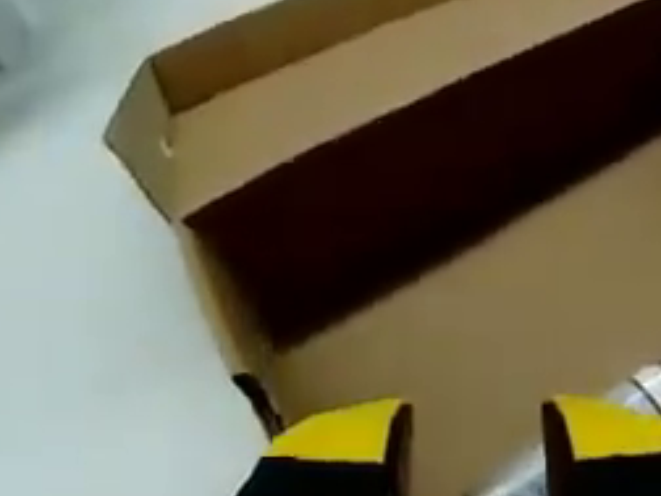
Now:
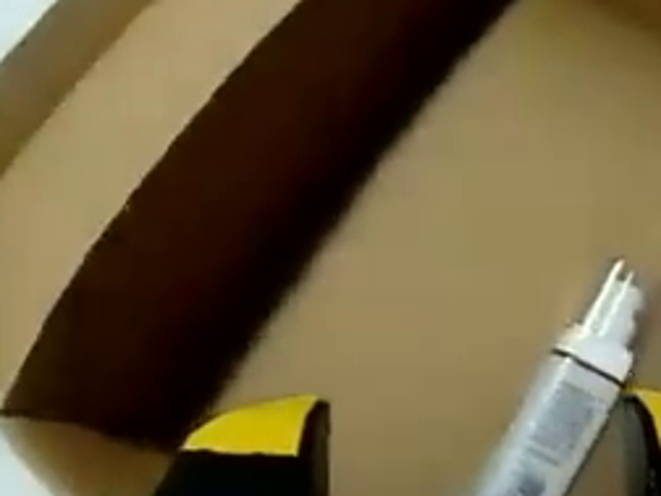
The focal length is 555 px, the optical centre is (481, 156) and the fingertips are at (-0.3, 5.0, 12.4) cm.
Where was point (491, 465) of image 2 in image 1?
[531, 452]
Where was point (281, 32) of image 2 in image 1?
[496, 71]
